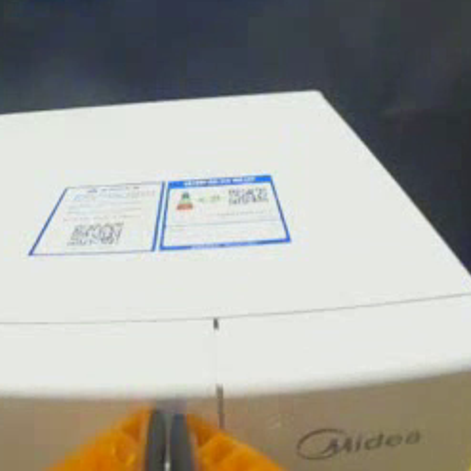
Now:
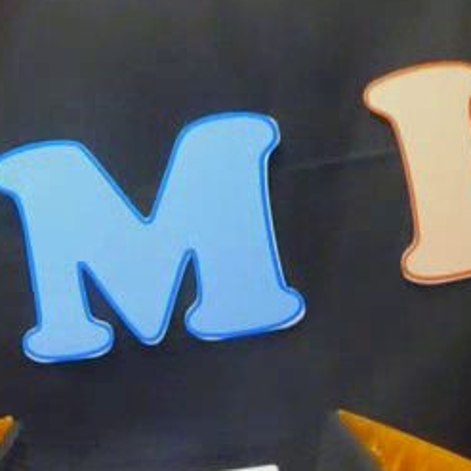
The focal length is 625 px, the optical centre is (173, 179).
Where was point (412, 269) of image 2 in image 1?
out of view
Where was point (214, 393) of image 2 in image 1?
[230, 47]
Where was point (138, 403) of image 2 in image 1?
[129, 54]
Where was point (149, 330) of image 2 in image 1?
out of view
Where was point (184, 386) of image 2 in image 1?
[191, 36]
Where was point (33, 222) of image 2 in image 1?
out of view
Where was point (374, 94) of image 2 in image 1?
out of view
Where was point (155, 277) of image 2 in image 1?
out of view
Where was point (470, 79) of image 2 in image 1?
out of view
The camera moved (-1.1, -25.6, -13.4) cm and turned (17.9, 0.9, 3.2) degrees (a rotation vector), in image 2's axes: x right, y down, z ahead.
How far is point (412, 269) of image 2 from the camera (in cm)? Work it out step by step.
Match in image 1: out of view, so can't triangulate
Estimated depth ≈ 70.0 cm
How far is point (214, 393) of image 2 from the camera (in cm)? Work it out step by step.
Match in image 1: (230, 47)
Lens distortion: too large to triangulate
Estimated depth ≈ 69.7 cm
